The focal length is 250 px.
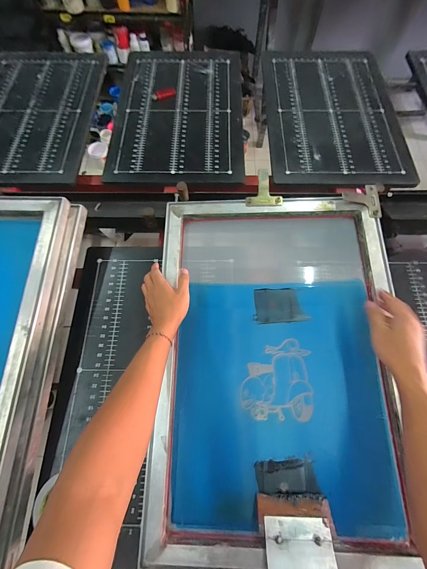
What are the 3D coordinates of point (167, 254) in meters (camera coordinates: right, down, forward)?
(-0.102, -0.066, 0.562)

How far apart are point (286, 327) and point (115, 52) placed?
1880 millimetres

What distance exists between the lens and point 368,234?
21.20 inches

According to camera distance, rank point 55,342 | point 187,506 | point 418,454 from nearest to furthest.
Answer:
point 418,454 → point 187,506 → point 55,342

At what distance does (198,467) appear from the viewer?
459mm

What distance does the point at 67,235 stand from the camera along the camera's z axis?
54.4 cm

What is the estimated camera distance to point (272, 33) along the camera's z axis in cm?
133.1

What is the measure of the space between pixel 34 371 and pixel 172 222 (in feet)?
1.314

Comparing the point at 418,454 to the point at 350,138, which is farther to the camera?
the point at 350,138

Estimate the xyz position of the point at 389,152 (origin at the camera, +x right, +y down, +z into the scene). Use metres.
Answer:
(0.509, -0.383, 0.735)

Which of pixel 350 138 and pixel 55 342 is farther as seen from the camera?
pixel 350 138

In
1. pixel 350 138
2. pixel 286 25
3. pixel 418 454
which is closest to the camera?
pixel 418 454

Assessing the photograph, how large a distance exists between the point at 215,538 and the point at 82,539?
0.945ft

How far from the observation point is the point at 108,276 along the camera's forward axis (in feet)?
1.945

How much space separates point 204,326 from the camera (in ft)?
1.719

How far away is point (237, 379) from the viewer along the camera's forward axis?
1.618 ft

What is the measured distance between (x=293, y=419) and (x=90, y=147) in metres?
1.817

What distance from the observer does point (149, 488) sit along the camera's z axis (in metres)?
0.426

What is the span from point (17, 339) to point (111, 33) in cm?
180.5

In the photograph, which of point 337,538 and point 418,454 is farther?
point 337,538

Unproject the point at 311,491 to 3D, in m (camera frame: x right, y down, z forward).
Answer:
(0.165, 0.346, 0.424)

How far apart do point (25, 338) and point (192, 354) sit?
1.000ft

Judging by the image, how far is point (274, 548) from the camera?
37.9cm
